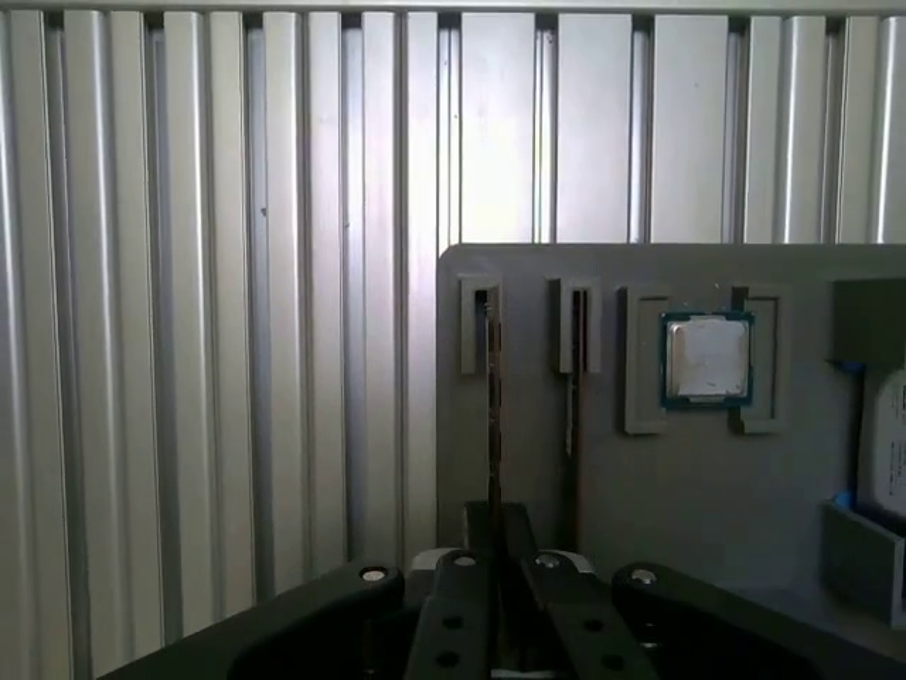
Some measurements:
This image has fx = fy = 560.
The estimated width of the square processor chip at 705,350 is 34 mm.
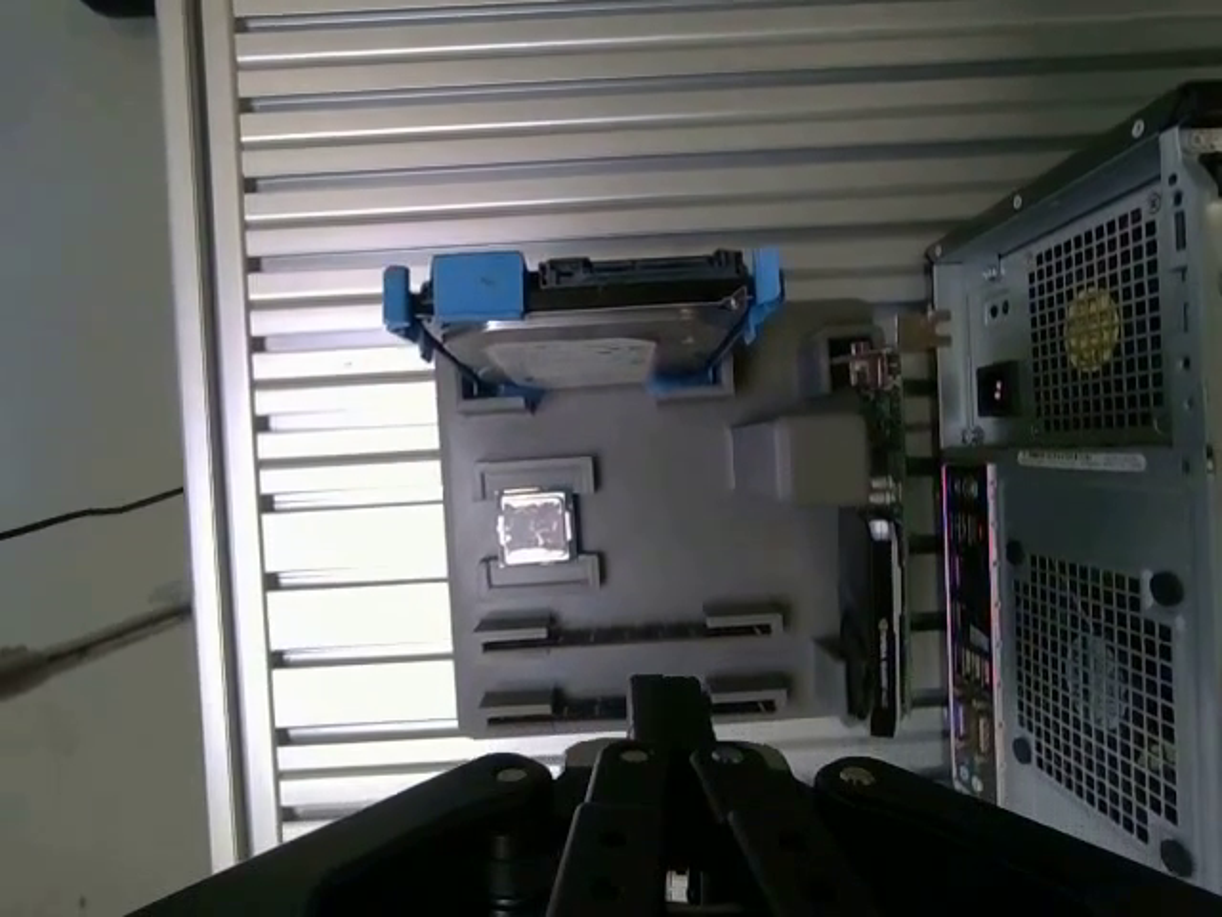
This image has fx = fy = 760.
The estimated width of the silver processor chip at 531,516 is 36 mm.
